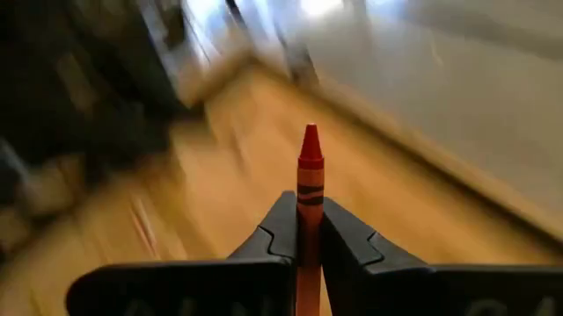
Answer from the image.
The z-distance from the camera to the point at 355,192 is 44 centimetres.
Along the optical axis, the point at 418,144 is offset behind the point at 55,151 by 30 centimetres.
Looking at the point at 345,298 and the point at 259,57, the one further back is the point at 259,57.
The distance between the lens and the point at 221,45 is 74 centimetres.
